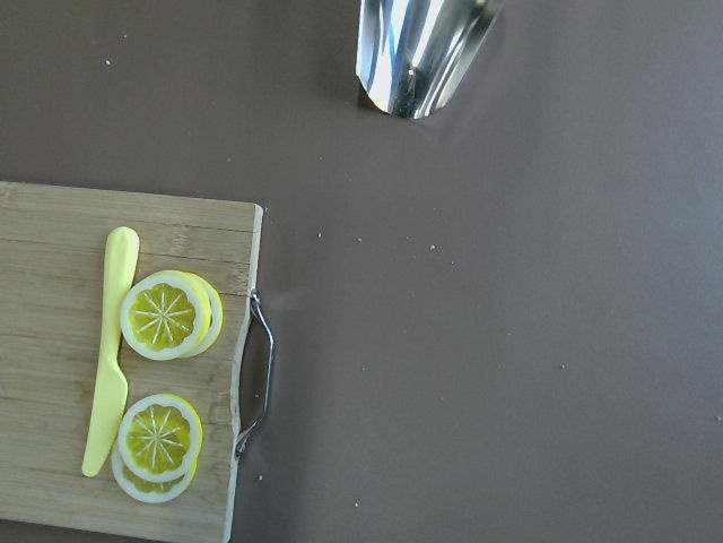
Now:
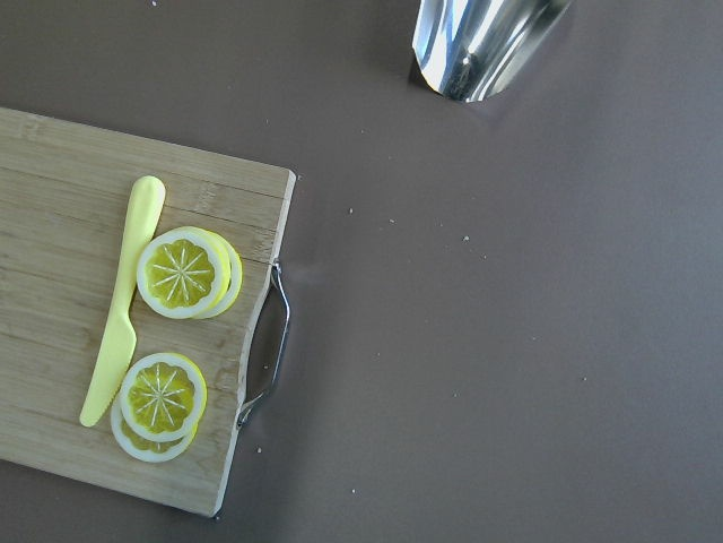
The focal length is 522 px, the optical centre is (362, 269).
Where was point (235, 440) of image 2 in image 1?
[235, 471]
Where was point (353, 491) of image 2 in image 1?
[355, 505]
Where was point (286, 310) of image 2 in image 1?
[269, 338]
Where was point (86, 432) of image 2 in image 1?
[90, 482]
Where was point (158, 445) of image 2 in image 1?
[161, 485]
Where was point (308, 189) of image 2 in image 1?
[276, 220]
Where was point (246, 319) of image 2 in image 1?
[232, 352]
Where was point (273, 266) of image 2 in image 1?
[252, 297]
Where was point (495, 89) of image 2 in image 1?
[439, 104]
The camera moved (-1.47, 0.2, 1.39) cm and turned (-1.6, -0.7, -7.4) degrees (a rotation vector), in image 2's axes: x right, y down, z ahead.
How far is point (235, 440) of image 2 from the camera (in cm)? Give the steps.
In image 1: (235, 471)
Lens distortion: small
With the camera's turn undone = (235, 471) rotated by (1.6, 0.7, 7.4) degrees = (219, 437)
Parallax in x = 219 - 235 = -16 px
Pixels from centre = 219 - 362 = -143 px
Depth = (focal length * move right - pixels from centre * move ahead) / parallax = (522 * (-1.47) - (-143) * 1.39) / (-16) = (-767.34 - (-198.77)) / (-16) = -568.57 / (-16) = 35.5 cm
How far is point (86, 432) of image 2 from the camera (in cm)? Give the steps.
In image 1: (90, 482)
Lens distortion: small
With the camera's turn undone = (90, 482) rotated by (1.6, 0.7, 7.4) degrees = (77, 428)
Parallax in x = 77 - 86 = -9 px, too small to triangulate
Depth ≈ 35.6 cm
